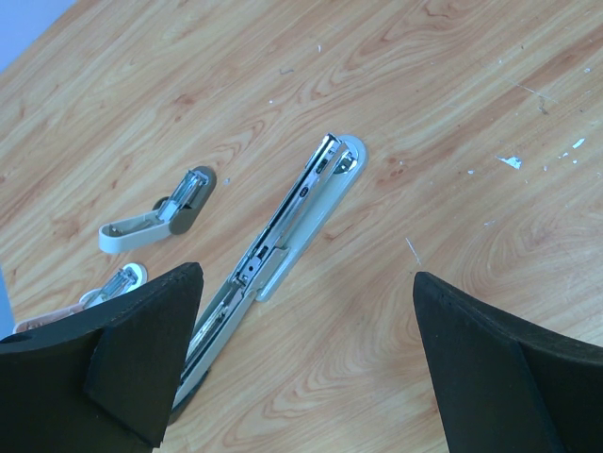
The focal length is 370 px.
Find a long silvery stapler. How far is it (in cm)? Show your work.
Pixel: (337, 162)
Edge pixels: (239, 263), (275, 288)
Span in pixels = √((275 − 239)² + (288 − 263)²) = 44 px
Real span ≈ 3.6 cm
Depth = focal length × real span ÷ span in pixels = 370 × 3.6 ÷ 44 = 30.3 cm
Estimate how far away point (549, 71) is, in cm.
26.4
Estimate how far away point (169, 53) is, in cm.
39.2
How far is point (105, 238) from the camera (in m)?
0.279
